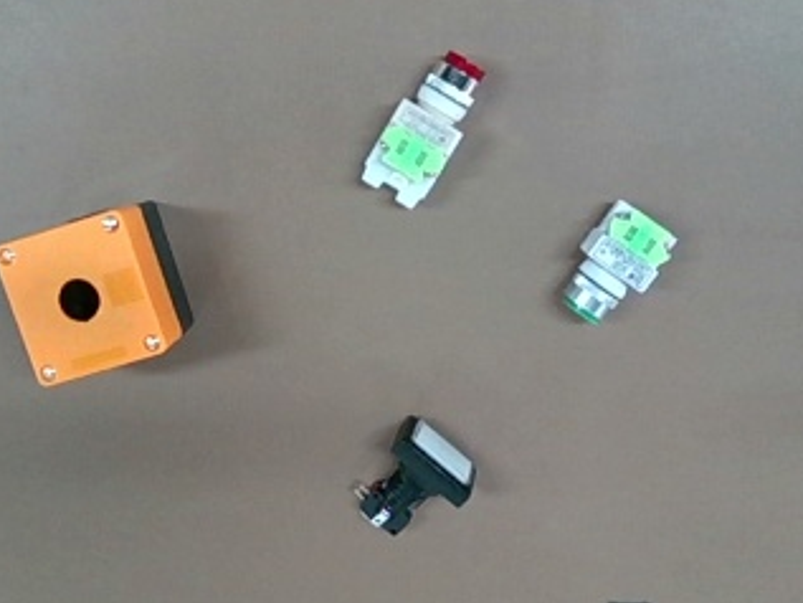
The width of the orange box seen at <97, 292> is 9 centimetres.
